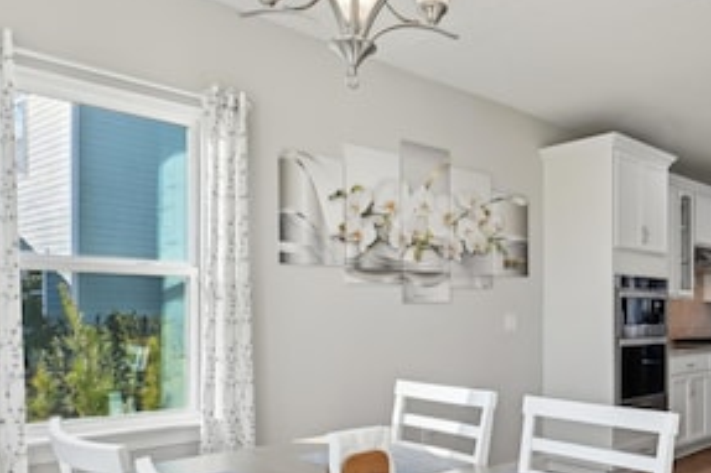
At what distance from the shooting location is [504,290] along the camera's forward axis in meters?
4.32

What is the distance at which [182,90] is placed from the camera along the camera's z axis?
3.16 metres

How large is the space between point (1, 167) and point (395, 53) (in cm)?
204

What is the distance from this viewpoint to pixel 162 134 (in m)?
3.22

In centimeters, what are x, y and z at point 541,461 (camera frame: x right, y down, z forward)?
(136, 164, 430)

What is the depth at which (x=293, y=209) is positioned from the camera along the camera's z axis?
343cm

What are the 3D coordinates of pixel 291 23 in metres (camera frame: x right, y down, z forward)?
(-0.27, -1.05, 3.51)

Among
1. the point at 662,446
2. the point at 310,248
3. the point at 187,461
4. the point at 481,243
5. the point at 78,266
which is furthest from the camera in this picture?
the point at 481,243

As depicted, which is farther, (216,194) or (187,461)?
(216,194)

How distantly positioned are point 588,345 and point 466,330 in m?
0.93

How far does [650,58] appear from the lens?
3500mm

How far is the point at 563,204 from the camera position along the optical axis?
4536mm

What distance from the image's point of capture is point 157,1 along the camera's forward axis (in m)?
3.17

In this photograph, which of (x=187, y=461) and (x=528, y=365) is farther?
(x=528, y=365)

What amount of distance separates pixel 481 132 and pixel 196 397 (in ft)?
8.15

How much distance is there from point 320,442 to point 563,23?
235cm

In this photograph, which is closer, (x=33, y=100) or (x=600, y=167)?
(x=33, y=100)

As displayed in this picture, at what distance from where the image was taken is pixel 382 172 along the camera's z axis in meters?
3.79

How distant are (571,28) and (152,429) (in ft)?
9.10

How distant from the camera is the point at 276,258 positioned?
336 cm

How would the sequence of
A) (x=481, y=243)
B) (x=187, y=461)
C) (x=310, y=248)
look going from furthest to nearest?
(x=481, y=243), (x=310, y=248), (x=187, y=461)

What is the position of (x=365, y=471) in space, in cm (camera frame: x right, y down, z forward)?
(3, 59, 154)

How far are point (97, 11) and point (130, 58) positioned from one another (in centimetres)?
20
